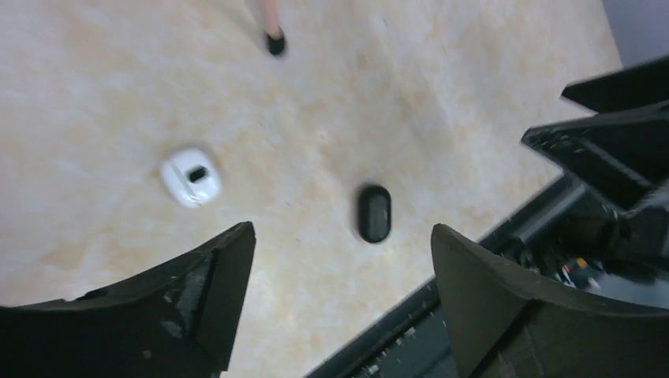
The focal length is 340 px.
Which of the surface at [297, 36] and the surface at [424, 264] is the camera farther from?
The surface at [424, 264]
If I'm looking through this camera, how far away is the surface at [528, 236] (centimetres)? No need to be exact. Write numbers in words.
Forty-eight centimetres
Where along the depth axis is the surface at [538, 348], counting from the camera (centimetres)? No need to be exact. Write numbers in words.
Six centimetres
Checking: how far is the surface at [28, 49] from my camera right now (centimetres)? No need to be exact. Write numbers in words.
Twenty-nine centimetres
